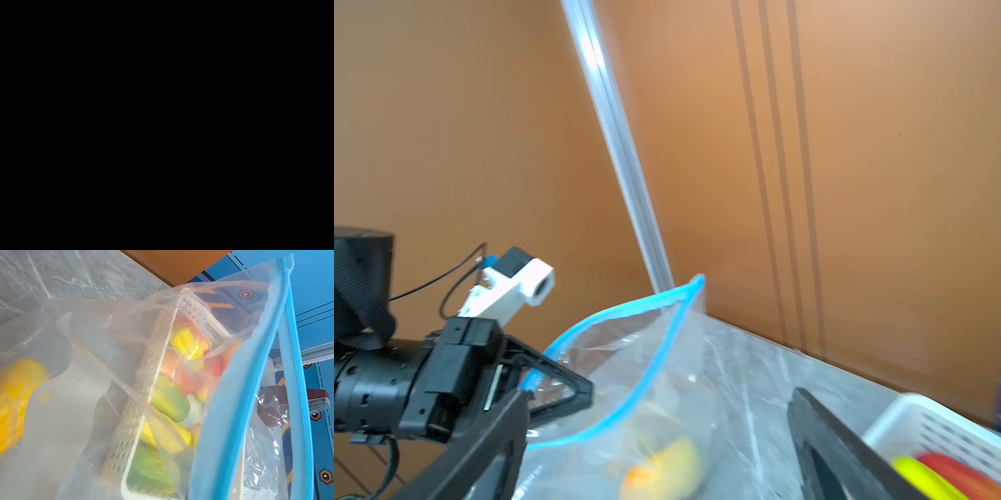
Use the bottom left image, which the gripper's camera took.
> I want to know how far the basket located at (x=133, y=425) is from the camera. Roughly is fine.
314 mm
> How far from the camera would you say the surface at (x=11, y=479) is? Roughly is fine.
281 mm
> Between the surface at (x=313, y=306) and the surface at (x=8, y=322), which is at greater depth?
the surface at (x=313, y=306)
